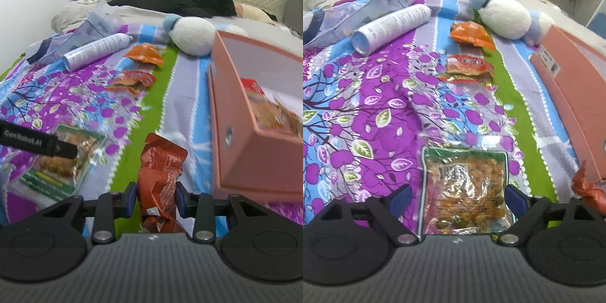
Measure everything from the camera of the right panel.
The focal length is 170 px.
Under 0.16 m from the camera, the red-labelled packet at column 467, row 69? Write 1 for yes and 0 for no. 0
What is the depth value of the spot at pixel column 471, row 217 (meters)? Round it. 0.15
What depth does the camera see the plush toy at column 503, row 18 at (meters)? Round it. 0.32
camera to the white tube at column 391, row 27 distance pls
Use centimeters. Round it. 25
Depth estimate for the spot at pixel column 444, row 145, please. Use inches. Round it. 7
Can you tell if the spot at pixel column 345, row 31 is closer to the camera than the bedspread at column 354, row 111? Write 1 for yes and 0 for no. 0
